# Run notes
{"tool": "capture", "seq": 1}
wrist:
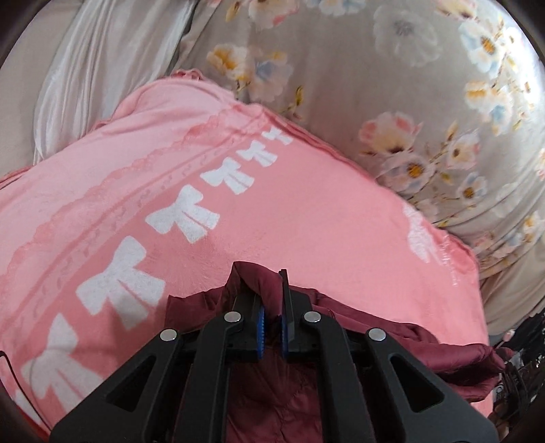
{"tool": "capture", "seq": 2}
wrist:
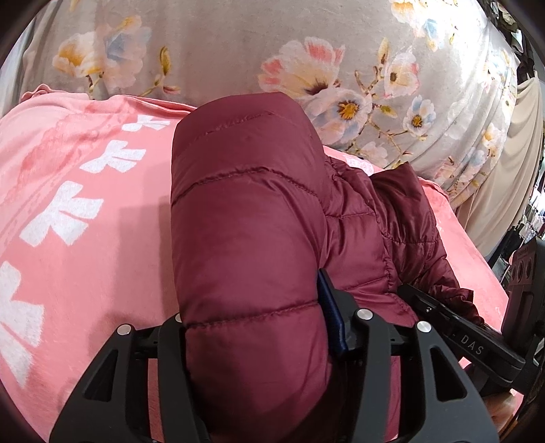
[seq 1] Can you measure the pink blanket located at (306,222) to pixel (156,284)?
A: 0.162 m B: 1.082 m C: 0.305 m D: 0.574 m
C
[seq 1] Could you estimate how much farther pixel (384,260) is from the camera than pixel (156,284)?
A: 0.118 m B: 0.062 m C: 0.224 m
C
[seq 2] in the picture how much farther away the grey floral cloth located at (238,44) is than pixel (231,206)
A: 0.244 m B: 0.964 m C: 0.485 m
A
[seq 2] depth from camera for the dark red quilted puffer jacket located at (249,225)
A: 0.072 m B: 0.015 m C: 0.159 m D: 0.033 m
A
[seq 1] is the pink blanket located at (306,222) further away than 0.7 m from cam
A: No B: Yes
A
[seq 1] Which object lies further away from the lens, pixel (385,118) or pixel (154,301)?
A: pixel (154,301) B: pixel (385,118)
B
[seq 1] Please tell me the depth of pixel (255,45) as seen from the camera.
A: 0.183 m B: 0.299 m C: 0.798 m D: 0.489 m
D
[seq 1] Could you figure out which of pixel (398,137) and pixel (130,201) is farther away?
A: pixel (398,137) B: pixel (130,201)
A
